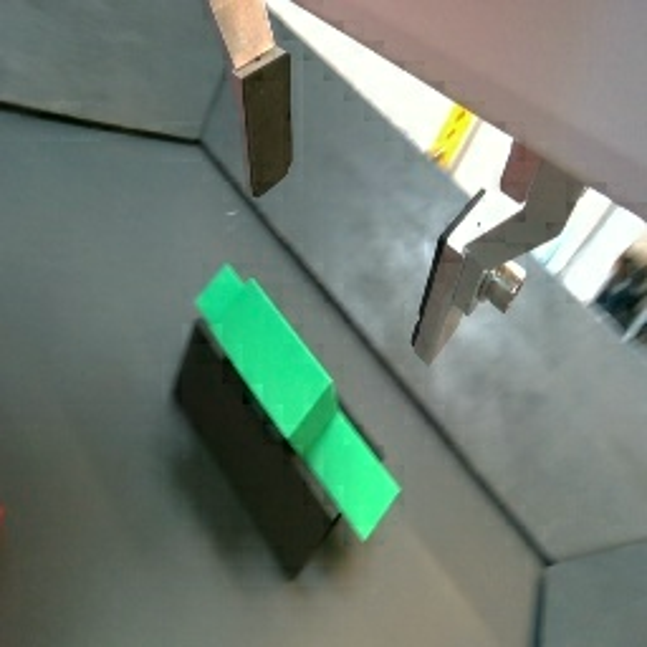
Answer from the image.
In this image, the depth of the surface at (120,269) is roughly 31.0cm.
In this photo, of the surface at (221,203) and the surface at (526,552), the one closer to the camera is the surface at (526,552).
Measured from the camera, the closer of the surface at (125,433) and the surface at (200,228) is the surface at (125,433).
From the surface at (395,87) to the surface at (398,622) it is 56.7cm.
